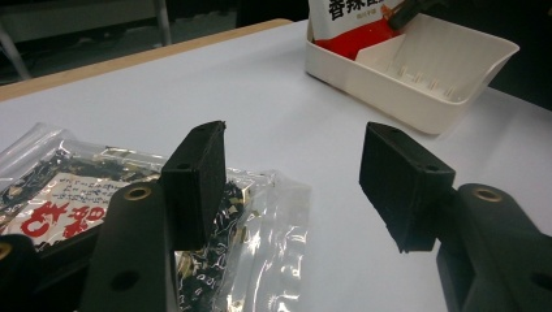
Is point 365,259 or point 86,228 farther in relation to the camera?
point 365,259

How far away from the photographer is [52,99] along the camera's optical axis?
0.318m

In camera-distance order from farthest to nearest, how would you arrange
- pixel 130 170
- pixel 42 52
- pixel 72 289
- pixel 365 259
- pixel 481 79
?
pixel 42 52
pixel 481 79
pixel 130 170
pixel 365 259
pixel 72 289

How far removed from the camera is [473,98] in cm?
32.4

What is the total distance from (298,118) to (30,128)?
28.0cm

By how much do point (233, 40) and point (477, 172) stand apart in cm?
41.3

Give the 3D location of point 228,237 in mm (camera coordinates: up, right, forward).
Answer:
(-59, -34, 204)

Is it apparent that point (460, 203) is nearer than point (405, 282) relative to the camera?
Yes

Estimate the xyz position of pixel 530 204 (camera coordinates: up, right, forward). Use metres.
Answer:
(-0.047, 0.248, 0.273)

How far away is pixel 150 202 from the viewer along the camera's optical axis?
7.2cm

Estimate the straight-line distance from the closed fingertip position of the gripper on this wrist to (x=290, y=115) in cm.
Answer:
24.2

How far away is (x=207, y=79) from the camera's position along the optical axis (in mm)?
388

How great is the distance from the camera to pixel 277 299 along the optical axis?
0.606ft

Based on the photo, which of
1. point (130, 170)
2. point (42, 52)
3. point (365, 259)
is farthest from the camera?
point (42, 52)

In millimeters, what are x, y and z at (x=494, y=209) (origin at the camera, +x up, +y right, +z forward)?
(-12, 50, 64)

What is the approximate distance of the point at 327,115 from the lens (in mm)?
353

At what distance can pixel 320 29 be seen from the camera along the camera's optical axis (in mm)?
376

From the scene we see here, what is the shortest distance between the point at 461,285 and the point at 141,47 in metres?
2.223

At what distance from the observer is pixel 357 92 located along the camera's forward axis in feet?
1.225

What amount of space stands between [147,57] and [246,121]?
0.222 m

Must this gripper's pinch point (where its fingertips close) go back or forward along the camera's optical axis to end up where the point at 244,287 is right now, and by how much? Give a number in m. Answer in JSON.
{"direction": "forward", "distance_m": 0.075}

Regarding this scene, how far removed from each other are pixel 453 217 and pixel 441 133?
0.311 m

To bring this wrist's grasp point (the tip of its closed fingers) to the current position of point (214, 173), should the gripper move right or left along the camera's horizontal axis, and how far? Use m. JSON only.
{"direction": "left", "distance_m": 0.025}

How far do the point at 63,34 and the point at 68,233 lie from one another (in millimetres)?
1684

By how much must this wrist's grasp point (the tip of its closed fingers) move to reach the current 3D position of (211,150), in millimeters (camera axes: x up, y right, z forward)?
(-3, -25, -16)

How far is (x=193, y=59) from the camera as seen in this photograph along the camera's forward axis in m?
0.428

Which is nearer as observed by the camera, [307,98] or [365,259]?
[365,259]
